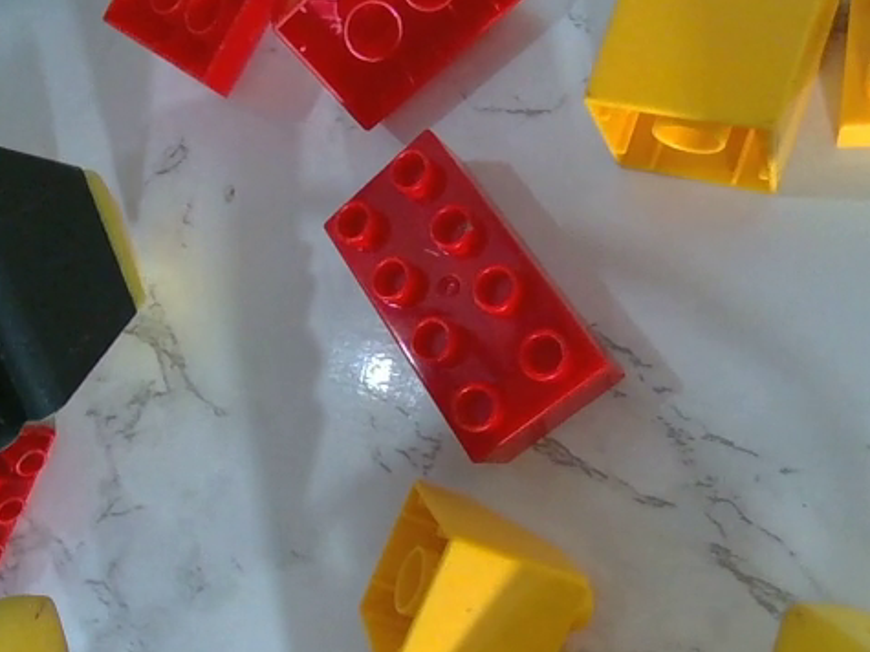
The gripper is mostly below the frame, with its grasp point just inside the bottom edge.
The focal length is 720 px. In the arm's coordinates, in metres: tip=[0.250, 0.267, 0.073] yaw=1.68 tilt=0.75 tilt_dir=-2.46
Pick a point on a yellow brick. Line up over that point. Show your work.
Yellow brick: pixel (475, 621)
Where the gripper would land: (518, 601)
Offset right in the picture ≈ -0.007 m
Offset up in the picture ≈ -0.003 m
Picture right, in the arm's axes = (cos(yaw), sin(yaw)) = (cos(1.68), sin(1.68)) = (-0.109, 0.994)
Picture up, in the arm's axes = (-sin(yaw), cos(yaw)) = (-0.994, -0.109)
Move = offset right × picture right + offset up × picture up = -0.007 × (-0.109, 0.994) + (-0.003) × (-0.994, -0.109) = (0.004, -0.007) m
New position = tip + move = (0.250, 0.267) + (0.004, -0.007) = (0.254, 0.260) m
Distance to move = √(0.004² + (-0.007)²) = 0.008 m
Lined up already (within 0.02 m)? 0.008 < 0.02, so yes
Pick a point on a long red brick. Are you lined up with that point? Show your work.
Long red brick: pixel (471, 292)
Where the gripper would land: (518, 601)
Offset right in the picture ≈ -0.008 m
Offset up in the picture ≈ 0.057 m
Picture right, in the arm's axes = (cos(yaw), sin(yaw)) = (cos(1.68), sin(1.68)) = (-0.109, 0.994)
Picture up, in the arm's axes = (-sin(yaw), cos(yaw)) = (-0.994, -0.109)
Move = offset right × picture right + offset up × picture up = -0.008 × (-0.109, 0.994) + 0.057 × (-0.994, -0.109) = (-0.056, -0.014) m
New position = tip + move = (0.250, 0.267) + (-0.056, -0.014) = (0.194, 0.253) m
Distance to move = √((-0.056)² + (-0.014)²) = 0.058 m
Lined up (within 0.02 m)? 0.058 ≥ 0.02, so no
